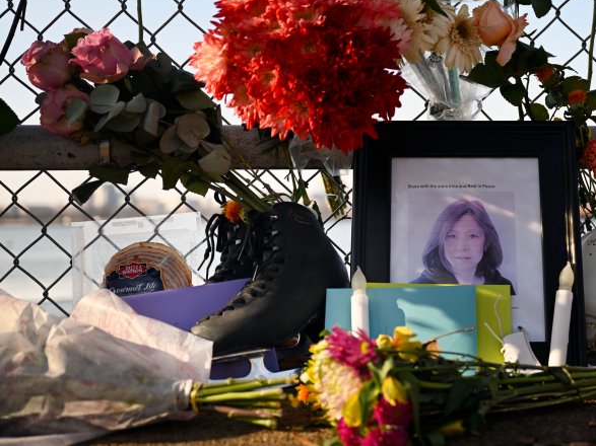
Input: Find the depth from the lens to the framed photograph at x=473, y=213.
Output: 1.82 meters
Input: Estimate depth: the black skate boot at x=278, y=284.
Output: 1.73 meters
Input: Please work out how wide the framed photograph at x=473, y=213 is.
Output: 0.34 meters
